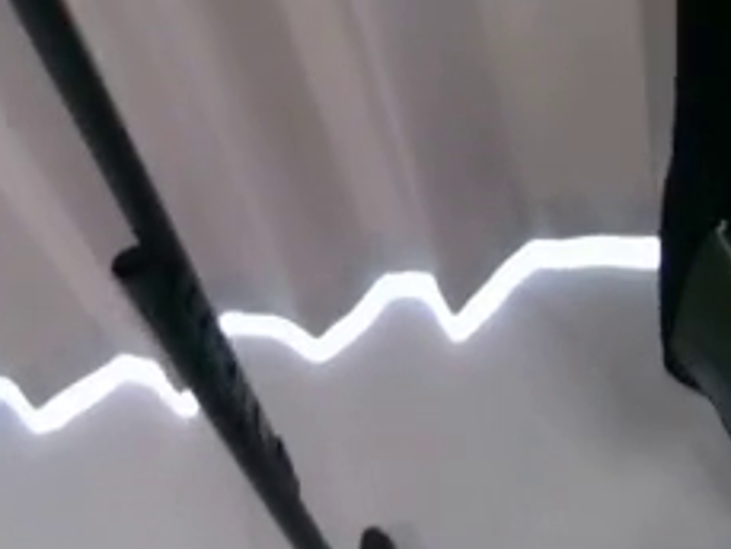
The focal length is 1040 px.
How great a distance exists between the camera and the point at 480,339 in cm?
132.2

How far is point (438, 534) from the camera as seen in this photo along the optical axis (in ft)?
3.954

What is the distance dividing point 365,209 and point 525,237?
22.9cm

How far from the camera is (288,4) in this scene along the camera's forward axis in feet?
3.368

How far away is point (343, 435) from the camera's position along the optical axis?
4.228 ft

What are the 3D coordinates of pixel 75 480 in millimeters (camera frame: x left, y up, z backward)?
(376, -268, -1300)

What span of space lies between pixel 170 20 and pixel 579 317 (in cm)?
62.0

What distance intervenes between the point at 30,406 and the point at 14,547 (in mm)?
197

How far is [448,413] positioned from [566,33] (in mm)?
458

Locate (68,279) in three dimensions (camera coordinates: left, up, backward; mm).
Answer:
(372, -7, -1264)

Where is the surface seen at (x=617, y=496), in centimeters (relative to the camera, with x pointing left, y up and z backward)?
(-27.3, -24.7, -119.4)

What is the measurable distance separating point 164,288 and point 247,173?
66.3 cm

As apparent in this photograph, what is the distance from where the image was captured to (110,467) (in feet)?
4.270

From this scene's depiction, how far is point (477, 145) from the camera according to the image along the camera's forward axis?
1233mm

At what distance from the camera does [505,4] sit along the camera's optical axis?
1086 mm

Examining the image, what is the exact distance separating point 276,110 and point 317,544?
507 millimetres

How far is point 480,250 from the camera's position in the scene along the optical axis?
137.2cm

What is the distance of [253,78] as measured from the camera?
42.70 inches
